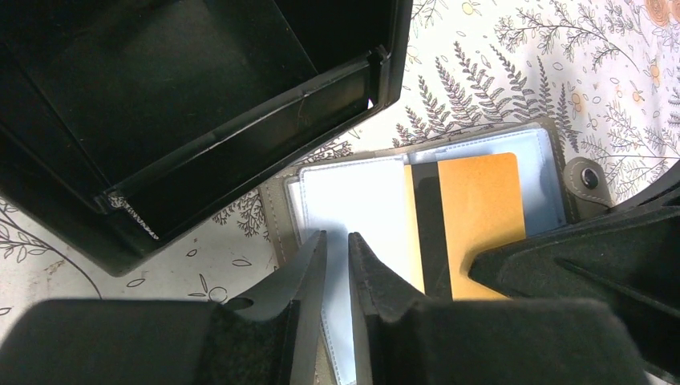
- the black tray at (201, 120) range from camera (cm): 13.8
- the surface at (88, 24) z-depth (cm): 12.6
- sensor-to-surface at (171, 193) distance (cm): 9.7
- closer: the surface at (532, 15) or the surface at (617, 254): surface at (617, 254)
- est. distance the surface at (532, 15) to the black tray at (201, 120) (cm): 22.9
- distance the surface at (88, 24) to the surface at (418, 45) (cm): 15.1
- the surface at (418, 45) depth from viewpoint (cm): 19.0
